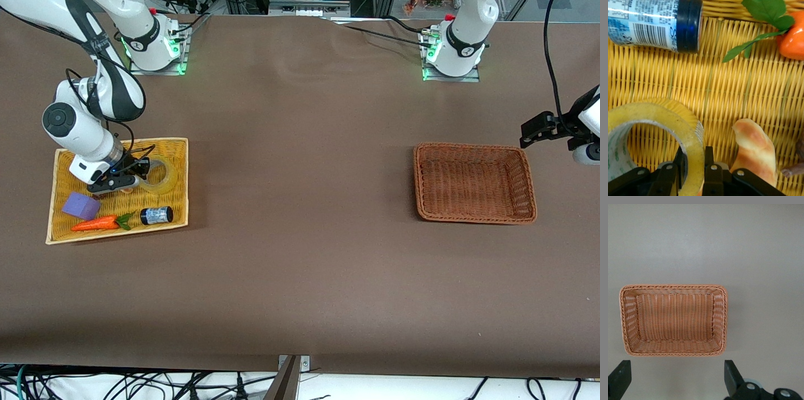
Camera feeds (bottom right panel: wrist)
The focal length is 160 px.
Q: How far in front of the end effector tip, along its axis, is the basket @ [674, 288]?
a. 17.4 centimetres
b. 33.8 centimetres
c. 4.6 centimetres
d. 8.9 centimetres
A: b. 33.8 centimetres
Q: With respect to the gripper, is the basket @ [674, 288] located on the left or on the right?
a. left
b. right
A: a. left
